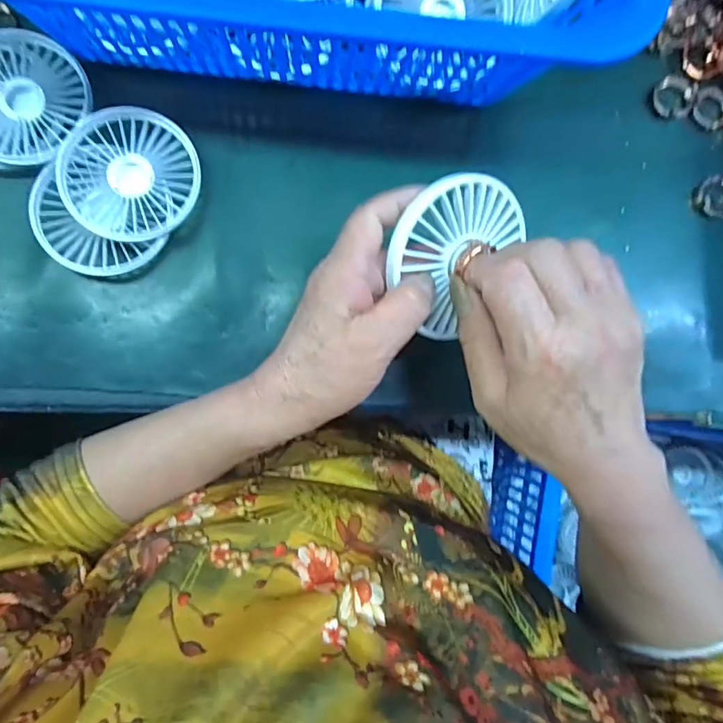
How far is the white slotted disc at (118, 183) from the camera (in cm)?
32.7
